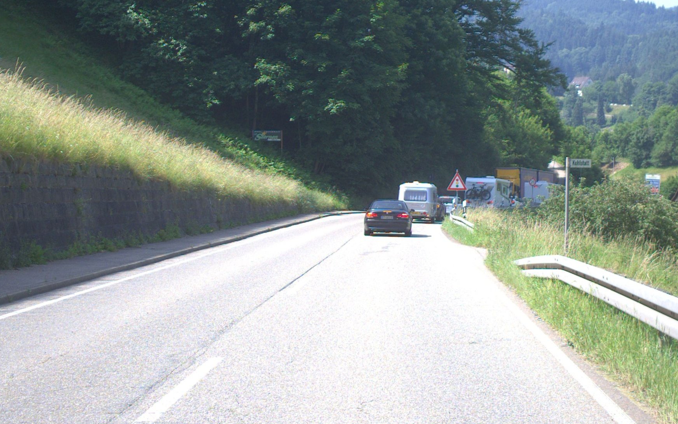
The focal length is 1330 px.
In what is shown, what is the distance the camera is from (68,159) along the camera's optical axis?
92.3ft

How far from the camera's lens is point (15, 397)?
1011 cm

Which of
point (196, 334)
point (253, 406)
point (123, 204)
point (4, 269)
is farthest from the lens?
point (123, 204)

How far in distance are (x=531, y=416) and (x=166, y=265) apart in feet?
66.6

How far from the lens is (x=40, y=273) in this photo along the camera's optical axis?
2291 centimetres

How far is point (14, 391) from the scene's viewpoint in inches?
407

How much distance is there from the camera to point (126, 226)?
3262 cm

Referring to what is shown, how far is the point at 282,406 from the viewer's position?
978 cm

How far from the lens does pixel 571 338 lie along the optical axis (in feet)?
46.9

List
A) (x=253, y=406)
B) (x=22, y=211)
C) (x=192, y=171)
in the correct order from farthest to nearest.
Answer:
1. (x=192, y=171)
2. (x=22, y=211)
3. (x=253, y=406)

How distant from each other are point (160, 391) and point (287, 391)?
99 cm

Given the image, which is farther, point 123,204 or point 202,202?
point 202,202

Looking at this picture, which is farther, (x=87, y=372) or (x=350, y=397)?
(x=87, y=372)

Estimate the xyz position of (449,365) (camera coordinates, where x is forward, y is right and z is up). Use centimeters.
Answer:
(1214, 101, -139)

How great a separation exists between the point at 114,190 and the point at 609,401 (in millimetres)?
23305

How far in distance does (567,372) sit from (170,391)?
3566 millimetres

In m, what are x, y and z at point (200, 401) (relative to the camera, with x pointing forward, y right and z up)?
(9.88, -1.03, -1.40)

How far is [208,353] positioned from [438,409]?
3.87 m

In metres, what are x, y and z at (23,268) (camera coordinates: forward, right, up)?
(23.77, -5.64, -0.99)

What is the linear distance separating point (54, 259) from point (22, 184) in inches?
64.7

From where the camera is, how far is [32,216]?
2486cm

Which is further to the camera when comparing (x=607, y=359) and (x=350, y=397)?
(x=607, y=359)

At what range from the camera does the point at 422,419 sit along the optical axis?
9172 millimetres
